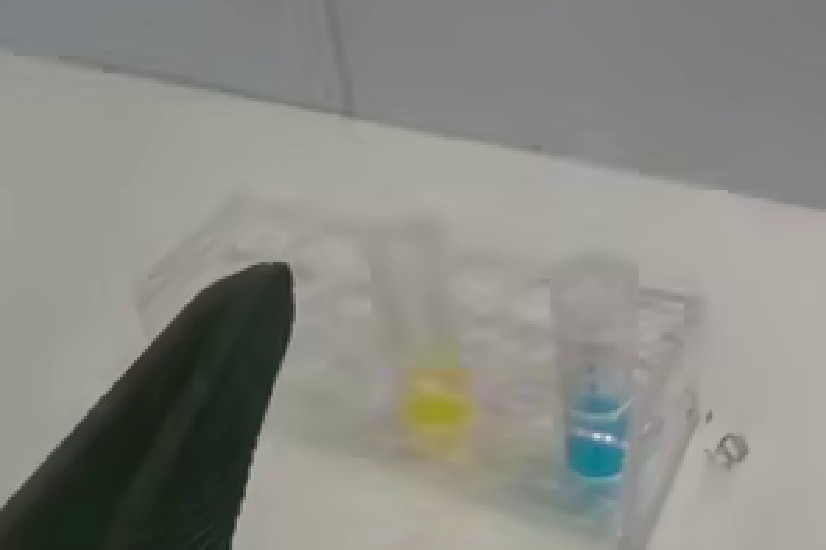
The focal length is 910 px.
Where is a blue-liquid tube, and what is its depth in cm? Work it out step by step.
Location: (609, 395)
Edges: (562, 379), (632, 379)
Apparent size = 632 - 562 = 70 px
Real size ≈ 2.7 cm
Distance = focal length * real size / apparent size = 910 * 2.7 / 70 = 35.1 cm
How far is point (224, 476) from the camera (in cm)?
9.8
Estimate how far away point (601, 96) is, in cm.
53.1
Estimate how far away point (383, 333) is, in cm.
39.1
